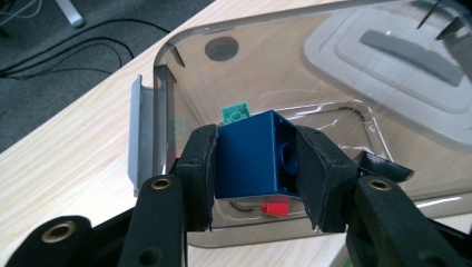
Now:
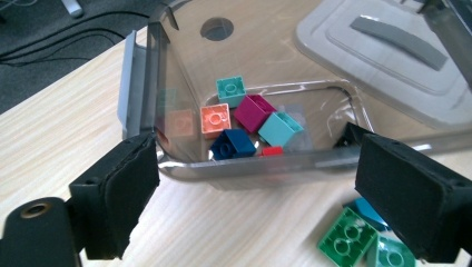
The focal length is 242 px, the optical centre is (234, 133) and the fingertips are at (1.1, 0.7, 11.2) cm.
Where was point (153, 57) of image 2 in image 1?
[160, 98]
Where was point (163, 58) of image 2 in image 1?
[170, 97]
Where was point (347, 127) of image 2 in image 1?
[362, 157]
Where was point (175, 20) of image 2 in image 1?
[181, 58]
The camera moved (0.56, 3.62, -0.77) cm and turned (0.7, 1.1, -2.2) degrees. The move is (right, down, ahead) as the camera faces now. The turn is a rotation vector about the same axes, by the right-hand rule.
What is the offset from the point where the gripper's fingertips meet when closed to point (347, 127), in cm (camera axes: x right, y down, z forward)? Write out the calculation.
Same point in image 1: (362, 157)
Lens distortion: small
With the camera's turn undone = (362, 157) rotated by (-0.7, -1.1, 2.2) degrees = (355, 165)
Shift in y = 165 - 127 = 38 px
Pixels from centre = 165 - 133 = 32 px
Depth = (focal length × move down - pixels from centre × move ahead) / shift = (242 × 3.62 - 32 × (-0.77)) / 38 = (876.04 - (-24.64)) / 38 = 900.68 / 38 = 23.7 cm
Right of the camera = (x - centre x) × depth / focal length = (347 - 234) × 23.7 / 242 = 11.1 cm
Down from the camera = (y - centre y) × depth / focal length = (127 - 133) × 23.7 / 242 = -0.6 cm
Offset = (right, down, depth) - fingertips = (11.1, -0.6, 23.7) - (1.1, 0.7, 11.2) = (10.0, -1.3, 12.5) cm
Between the fingers? no
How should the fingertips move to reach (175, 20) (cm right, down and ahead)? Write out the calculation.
Same point in image 1: (181, 58)
Lens distortion: small
With the camera's turn undone = (181, 58) rotated by (-0.7, -1.1, 2.2) degrees = (179, 59)
Shift in y = 59 - 20 = 39 px
Pixels from centre = 59 - 133 = -74 px
Depth = (focal length × move down - pixels from centre × move ahead) / shift = (242 × 3.62 - (-74) × (-0.77)) / 39 = (876.04 - 56.98) / 39 = 819.06 / 39 = 21.0 cm
Right of the camera = (x - centre x) × depth / focal length = (175 - 234) × 21.0 / 242 = -5.1 cm
Down from the camera = (y - centre y) × depth / focal length = (20 - 133) × 21.0 / 242 = -9.8 cm
Offset = (right, down, depth) - fingertips = (-5.1, -9.8, 21.0) - (1.1, 0.7, 11.2) = (-6.2, -10.5, 9.8) cm
Between the fingers? no
